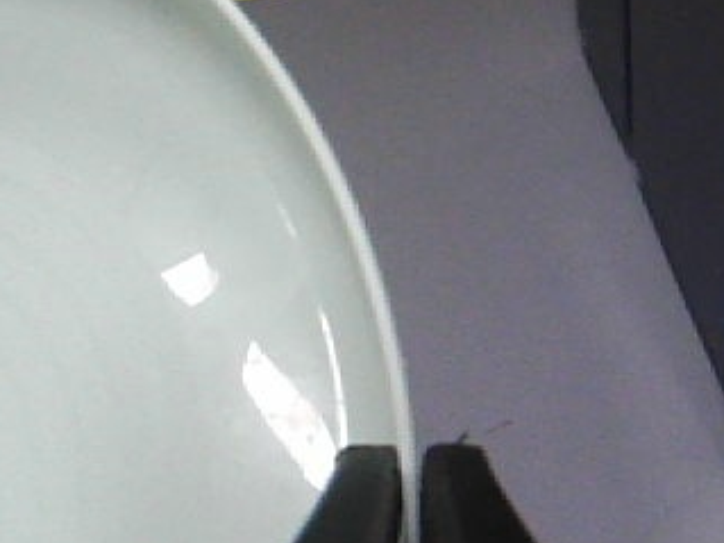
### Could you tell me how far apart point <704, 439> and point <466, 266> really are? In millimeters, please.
466 millimeters.

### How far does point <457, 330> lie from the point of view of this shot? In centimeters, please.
160.0 centimeters.

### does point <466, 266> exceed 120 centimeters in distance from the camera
Yep.

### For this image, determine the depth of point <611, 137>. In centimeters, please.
186.4 centimeters.

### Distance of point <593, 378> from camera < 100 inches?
Yep.

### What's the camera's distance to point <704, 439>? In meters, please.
1.381 meters.

